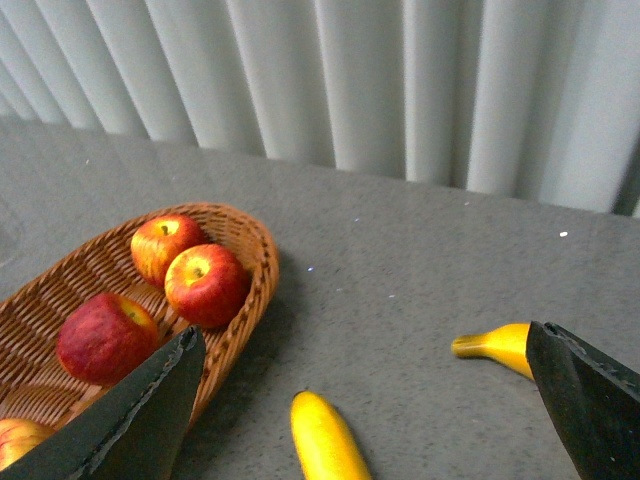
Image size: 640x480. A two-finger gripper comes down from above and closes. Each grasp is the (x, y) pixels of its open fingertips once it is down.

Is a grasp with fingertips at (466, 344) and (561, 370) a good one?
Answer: No

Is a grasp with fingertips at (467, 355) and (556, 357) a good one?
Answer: No

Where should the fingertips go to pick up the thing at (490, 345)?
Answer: [[493, 393], [532, 323]]

